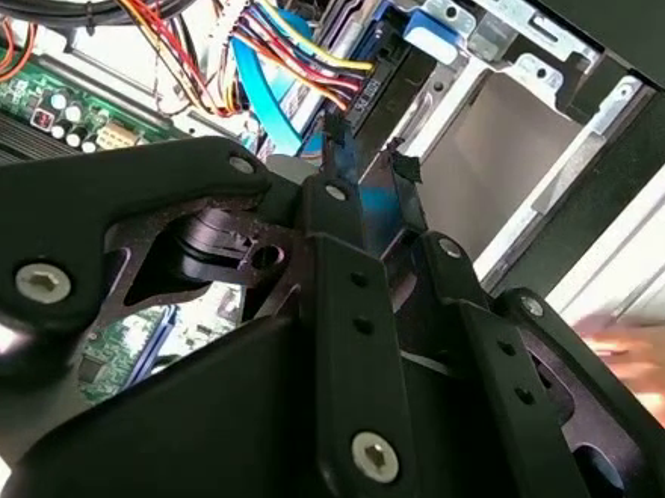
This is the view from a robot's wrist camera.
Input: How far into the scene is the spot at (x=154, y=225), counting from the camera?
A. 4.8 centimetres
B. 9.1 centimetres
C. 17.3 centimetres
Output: B
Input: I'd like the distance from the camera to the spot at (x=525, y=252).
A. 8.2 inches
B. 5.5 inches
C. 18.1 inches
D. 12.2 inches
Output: A
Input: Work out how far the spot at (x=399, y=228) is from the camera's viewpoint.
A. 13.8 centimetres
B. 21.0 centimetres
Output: A
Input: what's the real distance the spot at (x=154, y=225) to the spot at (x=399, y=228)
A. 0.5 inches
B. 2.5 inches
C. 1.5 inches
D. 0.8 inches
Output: B
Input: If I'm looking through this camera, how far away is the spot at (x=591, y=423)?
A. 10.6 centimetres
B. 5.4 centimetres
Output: A
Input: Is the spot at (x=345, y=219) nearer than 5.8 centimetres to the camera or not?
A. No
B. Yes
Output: A
